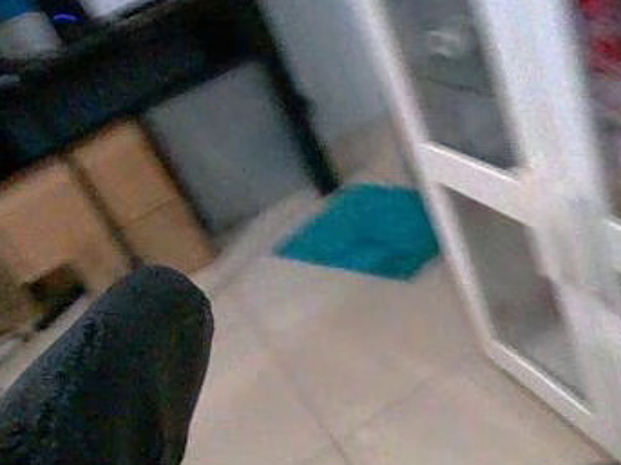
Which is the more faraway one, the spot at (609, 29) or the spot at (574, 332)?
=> The spot at (574, 332)
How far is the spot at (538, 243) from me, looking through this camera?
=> 75.5 cm
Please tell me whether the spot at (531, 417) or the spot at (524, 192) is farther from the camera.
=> The spot at (531, 417)
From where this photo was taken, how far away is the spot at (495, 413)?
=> 107.6 cm
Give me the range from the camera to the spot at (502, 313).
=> 103.9 cm
